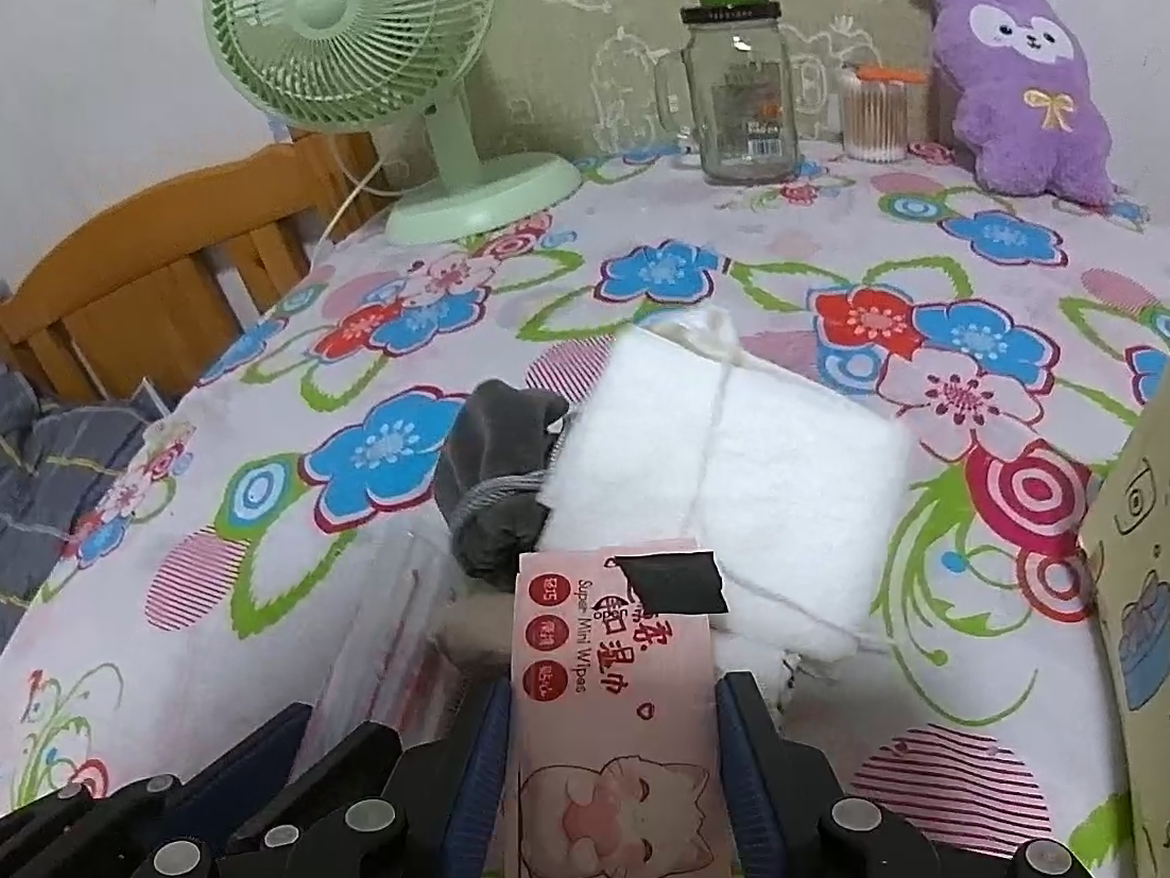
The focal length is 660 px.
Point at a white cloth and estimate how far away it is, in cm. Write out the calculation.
Pixel: (695, 437)
Endpoints: (580, 407), (887, 542)
Apparent size = sqrt((887 - 580)**2 + (542 - 407)**2) = 335 px
Actual size ~ 8.3 cm
Depth = focal length * actual size / apparent size = 660 * 8.3 / 335 = 16.4 cm
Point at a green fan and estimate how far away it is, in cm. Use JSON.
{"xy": [347, 11], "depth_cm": 28.8}
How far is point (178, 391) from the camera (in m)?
0.823
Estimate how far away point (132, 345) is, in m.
0.773
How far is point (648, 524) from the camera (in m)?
0.151
